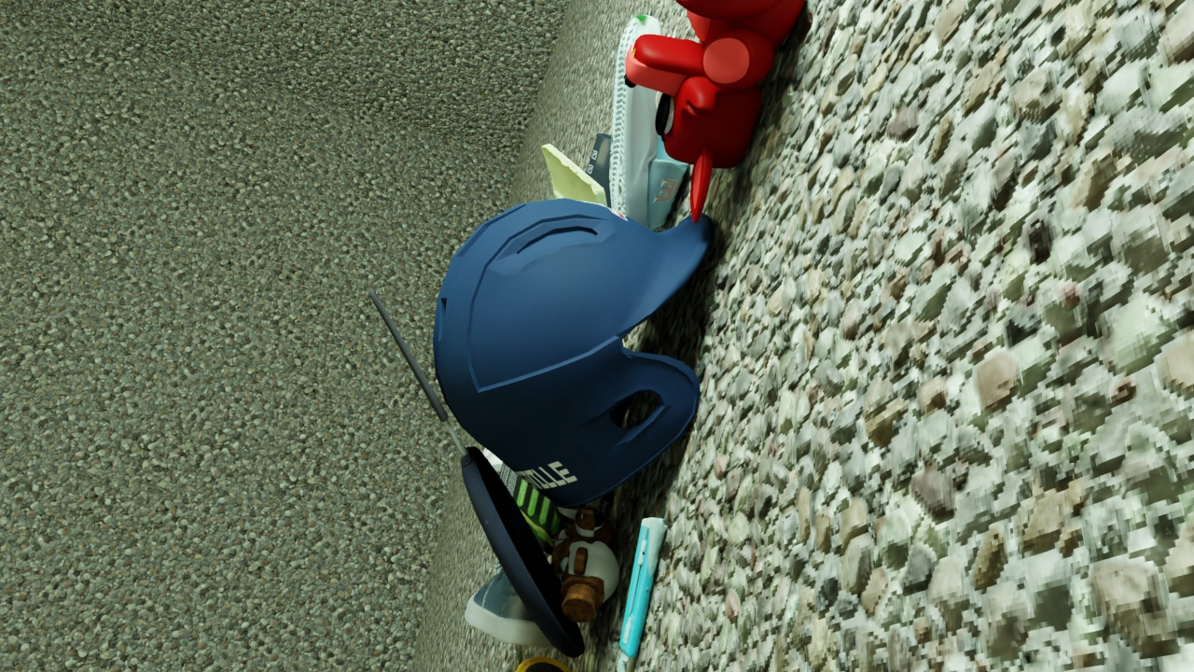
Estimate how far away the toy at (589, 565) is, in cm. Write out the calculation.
Opposite edges: (576, 510), (596, 614)
True size parallel to the image plane: about 9.2 cm
Size in pixels = sqrt((596 - 576)^2 + (614 - 510)^2) = 106 px
Focal length: about 860 px
Distance from the camera = focal length * true size / size in pixels = 860 * 9.2 / 106 = 74.6 cm
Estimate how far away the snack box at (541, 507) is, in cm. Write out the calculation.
Opposite edges: (497, 466), (575, 516)
True size parallel to the image plane: about 9.4 cm
Size in pixels = sqrt((575 - 497)^2 + (516 - 466)^2) = 93 px
Distance from the camera = focal length * true size / size in pixels = 860 * 9.4 / 93 = 86.9 cm
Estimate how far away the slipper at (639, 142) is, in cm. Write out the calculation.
Opposite edges: (656, 18), (645, 226)
True size parallel to the image plane: about 20.3 cm
Size in pixels = sqrt((656 - 645)^2 + (226 - 18)^2) = 208 px
Distance from the camera = focal length * true size / size in pixels = 860 * 20.3 / 208 = 83.9 cm
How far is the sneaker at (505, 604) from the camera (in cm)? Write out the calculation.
Opposite edges: (499, 569), (549, 646)
True size parallel to the image plane: about 10.1 cm
Size in pixels = sqrt((549 - 499)^2 + (646 - 569)^2) = 92 px
Distance from the camera = focal length * true size / size in pixels = 860 * 10.1 / 92 = 94.4 cm
